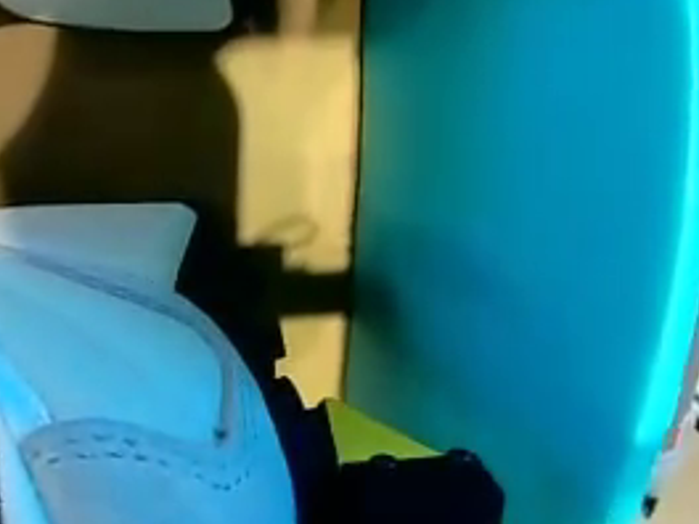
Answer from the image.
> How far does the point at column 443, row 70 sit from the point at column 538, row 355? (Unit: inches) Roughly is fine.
~3 in
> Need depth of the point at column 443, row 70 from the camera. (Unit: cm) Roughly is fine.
Maybe 13 cm.
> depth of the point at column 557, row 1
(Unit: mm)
Looks like 89 mm.
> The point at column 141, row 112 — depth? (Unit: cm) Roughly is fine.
Looks like 17 cm.
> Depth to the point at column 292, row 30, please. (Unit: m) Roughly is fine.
It's about 0.17 m away.
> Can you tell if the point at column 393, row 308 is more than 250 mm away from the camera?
Nope.
